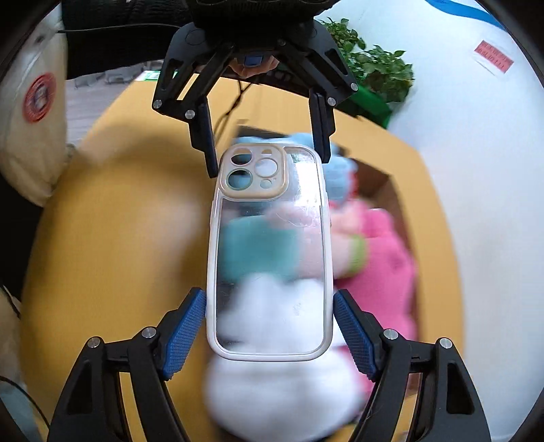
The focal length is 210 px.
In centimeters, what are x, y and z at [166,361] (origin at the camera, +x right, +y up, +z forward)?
(-3.9, -4.9, 6.2)

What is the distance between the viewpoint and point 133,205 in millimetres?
297

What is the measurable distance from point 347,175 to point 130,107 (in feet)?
1.790

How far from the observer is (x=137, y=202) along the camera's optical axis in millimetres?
301

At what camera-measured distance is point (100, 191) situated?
0.932ft

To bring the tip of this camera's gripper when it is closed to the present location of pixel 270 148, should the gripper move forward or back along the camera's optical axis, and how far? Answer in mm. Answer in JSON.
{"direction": "forward", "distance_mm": 23}

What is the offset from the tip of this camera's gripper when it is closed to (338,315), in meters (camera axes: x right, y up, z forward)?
(0.039, -0.010, -0.020)

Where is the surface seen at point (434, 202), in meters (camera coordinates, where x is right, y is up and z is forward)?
(0.645, 0.126, 0.622)

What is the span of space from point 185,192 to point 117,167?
0.164m

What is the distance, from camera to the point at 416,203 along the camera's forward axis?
553 mm

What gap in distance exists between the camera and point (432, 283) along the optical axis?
446mm

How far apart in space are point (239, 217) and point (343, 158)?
0.901ft

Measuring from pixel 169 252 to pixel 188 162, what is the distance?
0.589 feet

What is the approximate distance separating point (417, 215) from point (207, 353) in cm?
65.8

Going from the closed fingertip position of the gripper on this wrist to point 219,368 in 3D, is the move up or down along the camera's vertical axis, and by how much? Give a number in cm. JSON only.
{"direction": "down", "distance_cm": 9.7}

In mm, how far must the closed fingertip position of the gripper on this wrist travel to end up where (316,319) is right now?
34

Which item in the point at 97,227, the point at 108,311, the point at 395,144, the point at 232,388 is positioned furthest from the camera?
the point at 395,144

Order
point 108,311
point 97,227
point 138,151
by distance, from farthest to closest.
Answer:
point 138,151 > point 97,227 > point 108,311

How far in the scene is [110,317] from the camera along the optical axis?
22.1 cm

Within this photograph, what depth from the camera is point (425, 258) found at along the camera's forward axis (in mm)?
470

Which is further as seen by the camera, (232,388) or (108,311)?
(108,311)

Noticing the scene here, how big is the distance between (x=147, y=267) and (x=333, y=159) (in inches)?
12.97

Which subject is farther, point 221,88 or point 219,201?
point 221,88

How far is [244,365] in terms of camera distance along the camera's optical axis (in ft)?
0.542

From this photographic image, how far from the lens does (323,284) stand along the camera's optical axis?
122 mm

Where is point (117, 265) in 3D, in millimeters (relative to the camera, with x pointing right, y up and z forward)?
(-232, -47, 254)
